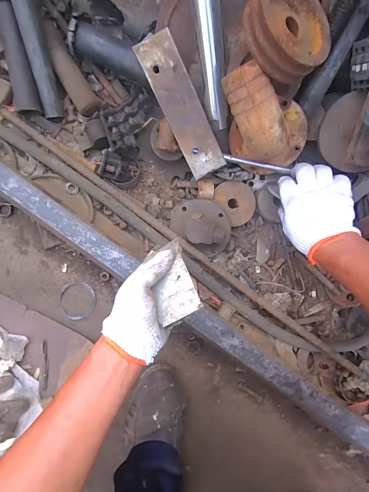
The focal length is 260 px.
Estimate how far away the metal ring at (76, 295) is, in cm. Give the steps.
Edges: (77, 282), (77, 320)
Actual span ≈ 7.3 cm
Span in pixels = 320 − 282 = 38 px
Depth = focal length × actual span ÷ span in pixels = 260 × 7.3 ÷ 38 = 49.9 cm
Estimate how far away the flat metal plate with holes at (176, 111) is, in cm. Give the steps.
Edges: (150, 36), (212, 171)
Actual span ≈ 23.8 cm
Span in pixels = √((212 − 150)² + (171 − 36)²) = 149 px
Depth = focal length × actual span ÷ span in pixels = 260 × 23.8 ÷ 149 = 41.5 cm
